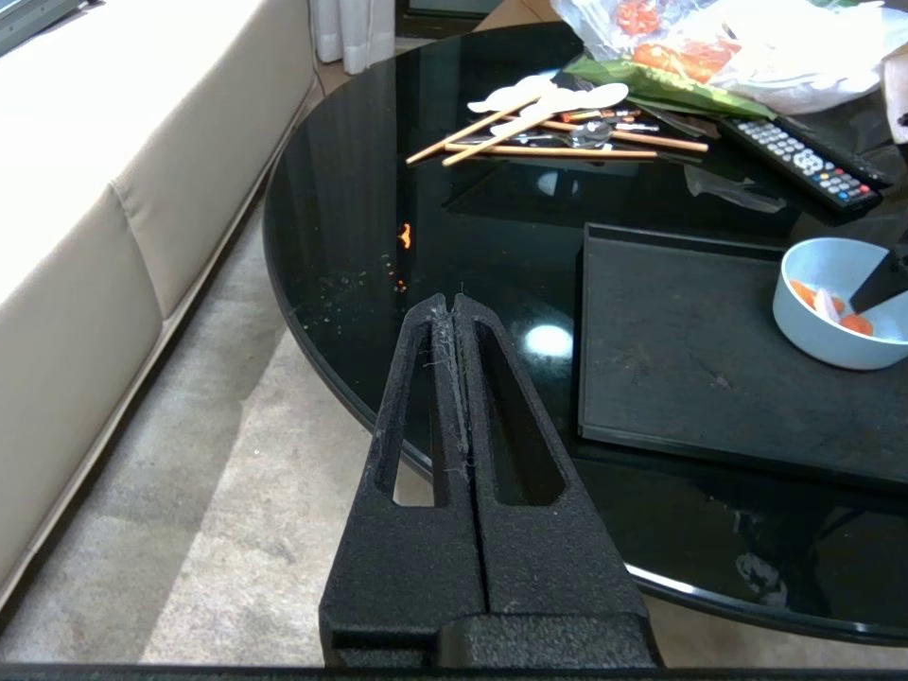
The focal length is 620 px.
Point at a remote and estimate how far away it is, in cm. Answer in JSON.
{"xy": [823, 178], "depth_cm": 66.4}
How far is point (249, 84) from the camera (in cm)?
112.1
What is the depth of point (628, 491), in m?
0.43
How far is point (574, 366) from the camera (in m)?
0.51
